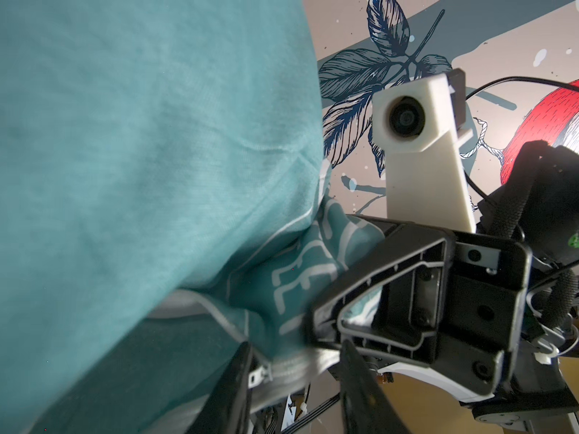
Point [531, 101] and point [234, 86]: which is further from the camera?
Answer: The farther one is point [531, 101].
Point [356, 206] and point [282, 139]: which is further from the camera?
Answer: The farther one is point [356, 206].
Point [292, 122] and point [440, 138]: which is further from the camera?
Answer: The farther one is point [440, 138].
Distance of point [302, 181] from the lens?
Answer: Roughly 9.8 centimetres.
Straight-line distance, point [440, 138] to point [282, 139]?
Answer: It's about 8.3 centimetres.
distance from point [531, 101] to point [302, 181]?
Answer: Around 56.8 centimetres.
Compute the norm of the vector from point [356, 206] to point [234, 86].
Answer: Straight line: 54.2 centimetres.
